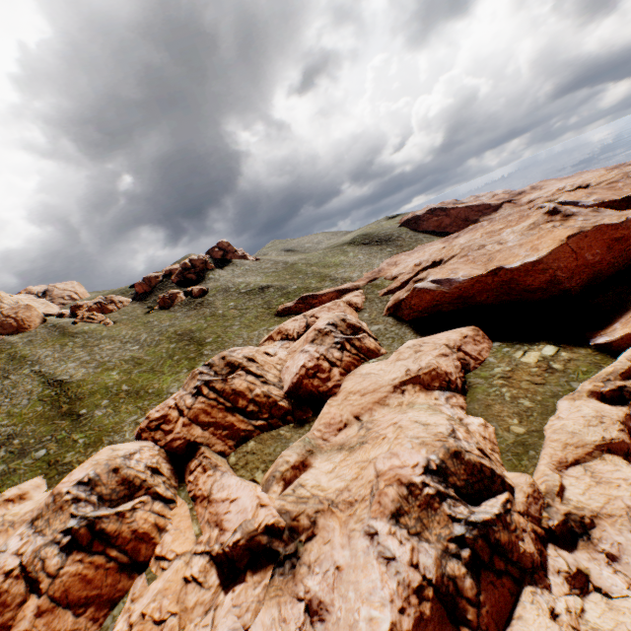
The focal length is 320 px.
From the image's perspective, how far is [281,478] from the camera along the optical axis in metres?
26.9

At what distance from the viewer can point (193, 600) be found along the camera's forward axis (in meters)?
21.9

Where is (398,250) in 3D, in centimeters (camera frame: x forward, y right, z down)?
(7862, 2076, -1609)

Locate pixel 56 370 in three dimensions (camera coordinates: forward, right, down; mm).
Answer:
(53438, -43835, 9268)

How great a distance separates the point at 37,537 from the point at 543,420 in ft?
138

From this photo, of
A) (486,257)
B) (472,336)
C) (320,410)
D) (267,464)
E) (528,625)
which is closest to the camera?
(528,625)

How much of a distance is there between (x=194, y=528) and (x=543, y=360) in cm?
3905

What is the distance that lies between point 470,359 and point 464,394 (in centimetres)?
601

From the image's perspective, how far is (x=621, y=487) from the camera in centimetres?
2031

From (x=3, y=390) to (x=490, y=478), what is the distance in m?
67.1

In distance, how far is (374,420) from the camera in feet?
102

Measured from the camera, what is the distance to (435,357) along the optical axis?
1398 inches

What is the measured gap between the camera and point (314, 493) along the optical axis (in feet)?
81.7

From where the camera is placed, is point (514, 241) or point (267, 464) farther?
point (514, 241)

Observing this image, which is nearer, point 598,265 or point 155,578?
point 155,578

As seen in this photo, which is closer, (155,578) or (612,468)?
(612,468)

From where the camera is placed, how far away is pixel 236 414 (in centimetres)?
3541

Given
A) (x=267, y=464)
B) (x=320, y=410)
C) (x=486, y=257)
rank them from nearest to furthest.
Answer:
(x=267, y=464)
(x=320, y=410)
(x=486, y=257)

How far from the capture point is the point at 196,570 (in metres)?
23.2

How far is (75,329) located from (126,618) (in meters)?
61.4

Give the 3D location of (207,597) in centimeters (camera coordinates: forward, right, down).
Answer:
(2180, -746, 1952)

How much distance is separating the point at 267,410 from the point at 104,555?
58.0 feet

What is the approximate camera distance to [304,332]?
51.3 metres
